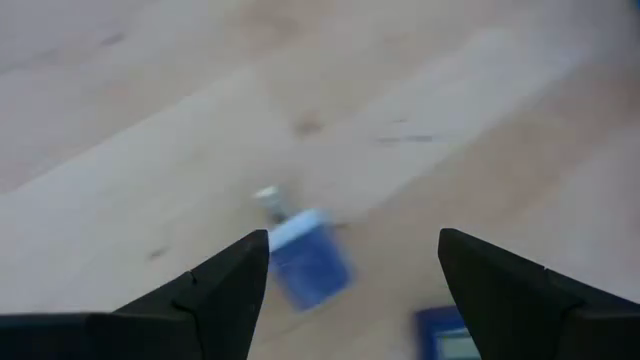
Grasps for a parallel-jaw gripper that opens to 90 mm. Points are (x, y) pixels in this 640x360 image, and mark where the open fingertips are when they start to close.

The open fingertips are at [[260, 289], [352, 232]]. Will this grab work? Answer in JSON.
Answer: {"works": true}

